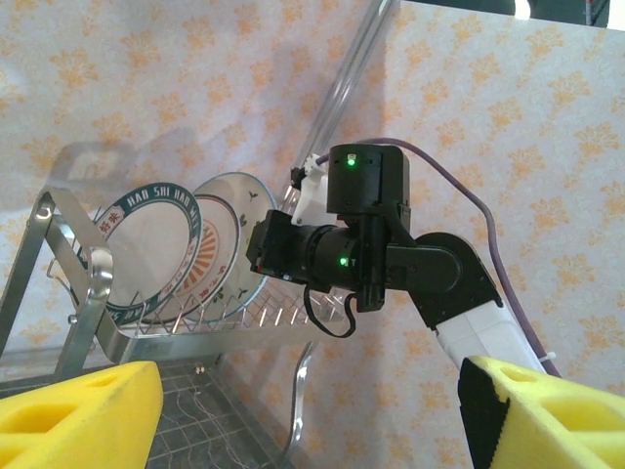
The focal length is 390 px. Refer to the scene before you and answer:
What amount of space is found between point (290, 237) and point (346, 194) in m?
0.094

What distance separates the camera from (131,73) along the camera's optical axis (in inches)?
21.67

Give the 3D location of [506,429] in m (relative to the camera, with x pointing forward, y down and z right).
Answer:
(0.071, 0.036, 0.037)

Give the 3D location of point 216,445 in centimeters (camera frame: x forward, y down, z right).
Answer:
(67.9, 37.3, -16.3)

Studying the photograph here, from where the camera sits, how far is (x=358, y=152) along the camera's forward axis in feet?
1.045

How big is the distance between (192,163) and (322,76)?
1.094 ft

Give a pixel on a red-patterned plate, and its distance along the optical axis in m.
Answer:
[221, 244], 0.460 m

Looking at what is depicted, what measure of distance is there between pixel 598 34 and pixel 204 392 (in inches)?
36.53

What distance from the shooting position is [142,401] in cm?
8.3

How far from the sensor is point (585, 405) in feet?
0.226

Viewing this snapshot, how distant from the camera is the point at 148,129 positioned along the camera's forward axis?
0.608 metres

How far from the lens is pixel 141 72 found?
55.9cm

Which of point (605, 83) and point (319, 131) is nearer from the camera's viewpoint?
point (605, 83)

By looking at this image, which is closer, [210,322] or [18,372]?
[210,322]

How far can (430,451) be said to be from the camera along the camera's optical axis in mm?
679

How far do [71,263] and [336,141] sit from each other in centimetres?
60.0

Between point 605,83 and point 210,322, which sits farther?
point 605,83

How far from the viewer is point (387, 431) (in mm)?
730
